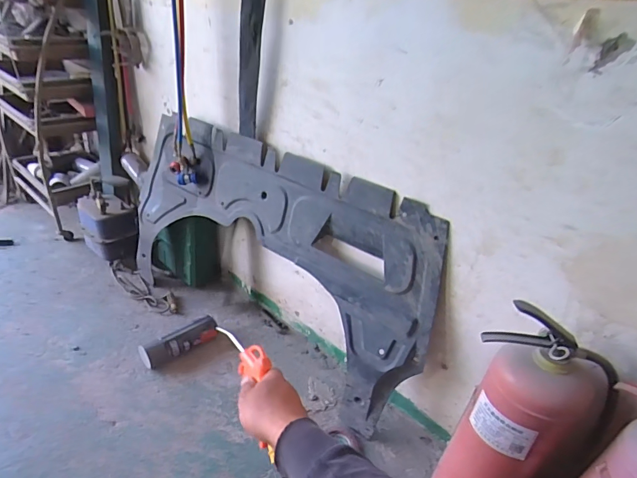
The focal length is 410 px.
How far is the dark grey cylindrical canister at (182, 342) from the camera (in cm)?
105.5
